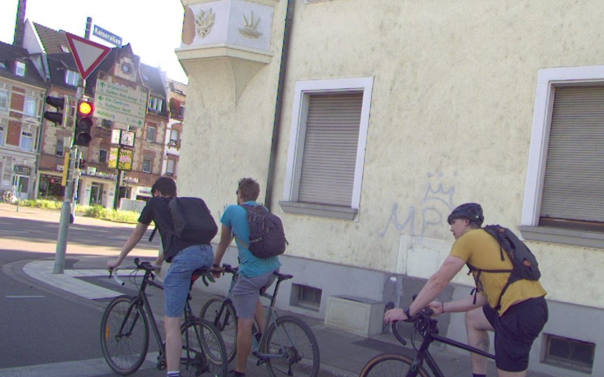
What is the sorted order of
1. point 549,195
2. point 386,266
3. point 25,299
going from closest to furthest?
point 549,195 → point 386,266 → point 25,299

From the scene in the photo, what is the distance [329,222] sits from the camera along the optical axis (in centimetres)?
845

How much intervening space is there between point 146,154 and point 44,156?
11.4 metres

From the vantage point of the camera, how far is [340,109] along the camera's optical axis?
28.7ft

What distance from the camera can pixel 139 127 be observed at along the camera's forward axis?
39.0ft

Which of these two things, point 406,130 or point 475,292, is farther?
point 406,130

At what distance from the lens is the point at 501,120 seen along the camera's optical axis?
6.84m

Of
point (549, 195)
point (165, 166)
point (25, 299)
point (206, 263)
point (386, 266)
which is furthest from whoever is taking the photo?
point (165, 166)

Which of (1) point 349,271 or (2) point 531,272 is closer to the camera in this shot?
(2) point 531,272

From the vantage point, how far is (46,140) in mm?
60455

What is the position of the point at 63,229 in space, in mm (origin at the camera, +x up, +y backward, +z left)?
(-1650, -23877, 9472)

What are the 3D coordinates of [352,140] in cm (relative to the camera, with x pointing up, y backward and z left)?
(72, -854, -81)

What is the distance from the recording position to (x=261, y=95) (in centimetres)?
970

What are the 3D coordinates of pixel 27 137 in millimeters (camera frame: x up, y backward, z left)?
(4607, -59455, 26457)

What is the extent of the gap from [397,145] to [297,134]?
1932 mm

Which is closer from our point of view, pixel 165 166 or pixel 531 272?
pixel 531 272

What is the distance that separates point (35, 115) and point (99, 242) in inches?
1785

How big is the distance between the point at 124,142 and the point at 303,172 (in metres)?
28.9

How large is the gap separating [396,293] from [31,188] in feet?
193

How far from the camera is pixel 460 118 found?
23.6 feet

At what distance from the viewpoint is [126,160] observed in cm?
3596

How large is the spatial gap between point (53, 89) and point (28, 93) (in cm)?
233

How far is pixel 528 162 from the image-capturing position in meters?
6.52
